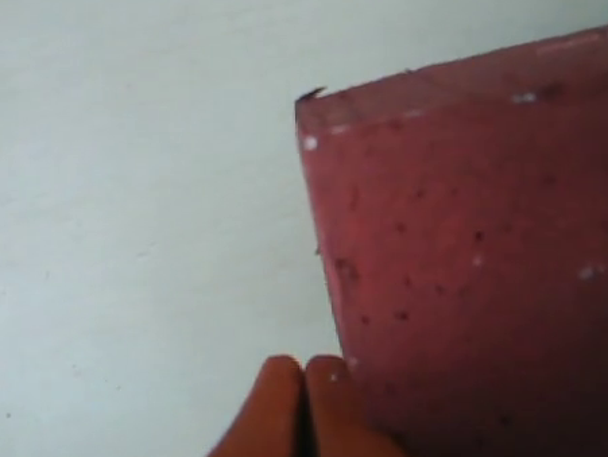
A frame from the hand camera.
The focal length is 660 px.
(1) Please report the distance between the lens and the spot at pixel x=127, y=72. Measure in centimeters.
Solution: Around 20.8 centimeters.
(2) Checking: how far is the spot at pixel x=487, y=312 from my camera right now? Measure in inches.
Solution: About 3.3 inches.
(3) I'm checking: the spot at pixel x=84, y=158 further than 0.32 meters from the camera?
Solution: no
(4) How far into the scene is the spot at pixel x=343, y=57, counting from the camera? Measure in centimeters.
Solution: Close to 21.1 centimeters.
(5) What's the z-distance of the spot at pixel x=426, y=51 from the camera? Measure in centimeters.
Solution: Its depth is about 21.3 centimeters.
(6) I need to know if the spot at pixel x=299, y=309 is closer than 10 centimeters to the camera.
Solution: no
